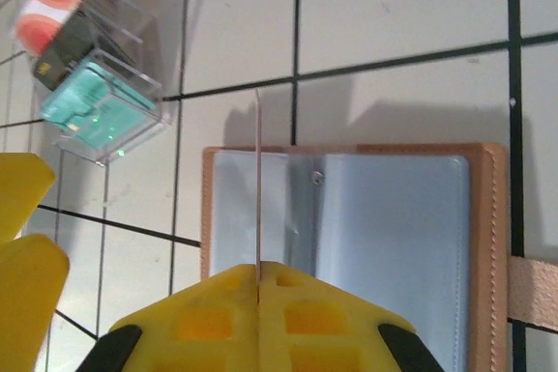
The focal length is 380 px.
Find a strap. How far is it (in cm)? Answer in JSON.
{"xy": [533, 279], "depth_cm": 13.2}
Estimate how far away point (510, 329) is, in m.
0.136
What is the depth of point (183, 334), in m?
0.069
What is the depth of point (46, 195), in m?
0.423
